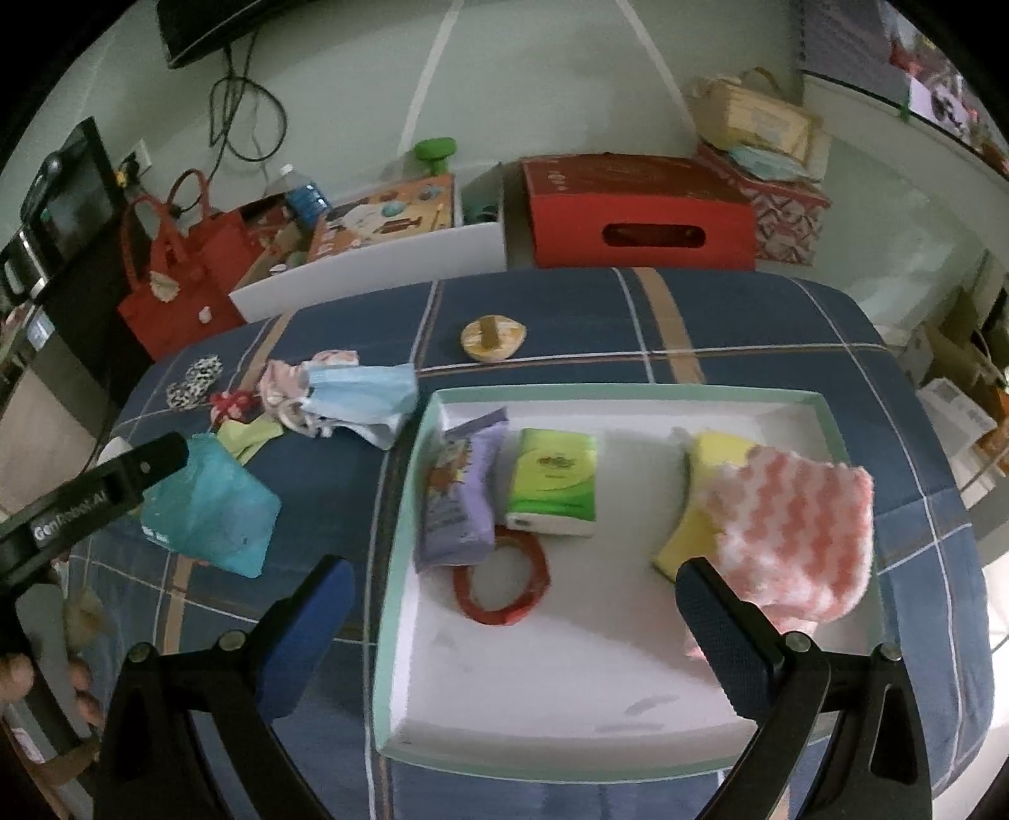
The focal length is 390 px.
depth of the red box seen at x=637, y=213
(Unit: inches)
approx. 16.9 in

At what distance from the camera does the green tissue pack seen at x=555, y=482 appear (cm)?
approx. 21.3 cm

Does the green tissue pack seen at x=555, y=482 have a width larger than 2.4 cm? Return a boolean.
true

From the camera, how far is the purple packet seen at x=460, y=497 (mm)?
approx. 208 mm

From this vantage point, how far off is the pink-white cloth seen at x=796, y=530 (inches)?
approx. 5.3 in

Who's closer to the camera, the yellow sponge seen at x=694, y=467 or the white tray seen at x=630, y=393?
the yellow sponge

